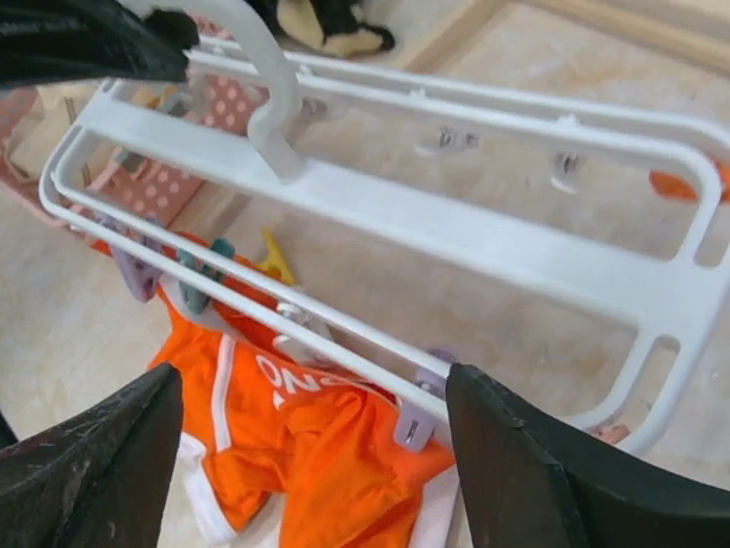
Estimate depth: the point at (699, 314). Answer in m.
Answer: Approximately 0.189 meters
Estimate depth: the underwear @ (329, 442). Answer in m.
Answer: Approximately 0.313 meters
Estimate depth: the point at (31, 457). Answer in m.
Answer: Approximately 0.085 meters
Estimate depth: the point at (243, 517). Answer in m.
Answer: Approximately 0.342 meters
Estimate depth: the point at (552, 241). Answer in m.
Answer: Approximately 0.218 meters
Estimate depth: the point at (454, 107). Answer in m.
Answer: Approximately 0.257 meters
